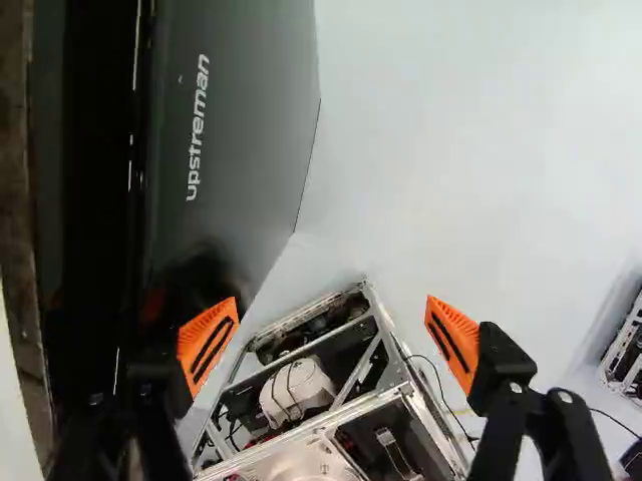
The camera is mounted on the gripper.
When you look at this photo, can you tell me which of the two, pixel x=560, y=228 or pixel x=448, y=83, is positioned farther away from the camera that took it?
Pixel x=560, y=228
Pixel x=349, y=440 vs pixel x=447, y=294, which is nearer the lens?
Pixel x=349, y=440
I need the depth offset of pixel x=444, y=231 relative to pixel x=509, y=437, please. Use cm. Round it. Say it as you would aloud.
Eighty-two centimetres
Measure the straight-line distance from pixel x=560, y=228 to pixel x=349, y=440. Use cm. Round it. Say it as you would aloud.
One hundred five centimetres
